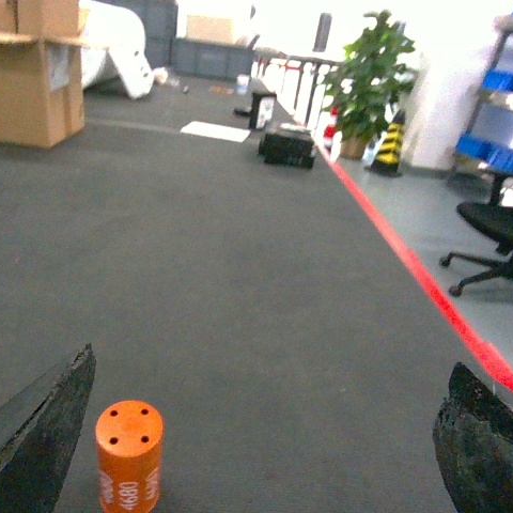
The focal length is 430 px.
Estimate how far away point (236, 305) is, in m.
0.574
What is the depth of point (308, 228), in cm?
83.2
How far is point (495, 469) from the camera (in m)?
0.079
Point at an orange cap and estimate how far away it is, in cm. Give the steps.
Location: (128, 432)
Endpoints: (98, 456), (160, 456)
Apparent size = 160 − 98 = 62 px
Real size ≈ 4.1 cm
Distance = focal length × real size ÷ apparent size = 430 × 4.1 ÷ 62 = 28.4 cm
